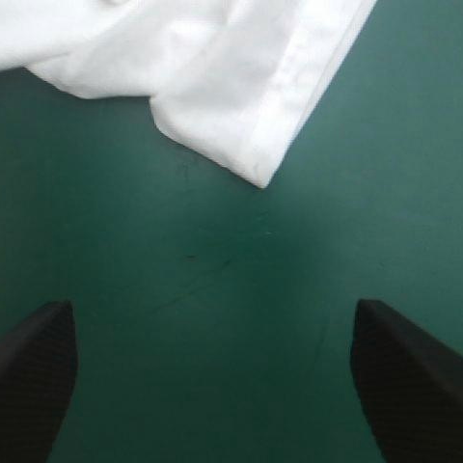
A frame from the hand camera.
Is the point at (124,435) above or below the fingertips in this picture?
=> below
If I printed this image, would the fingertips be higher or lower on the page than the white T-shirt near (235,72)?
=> lower
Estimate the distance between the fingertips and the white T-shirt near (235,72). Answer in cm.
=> 15.3
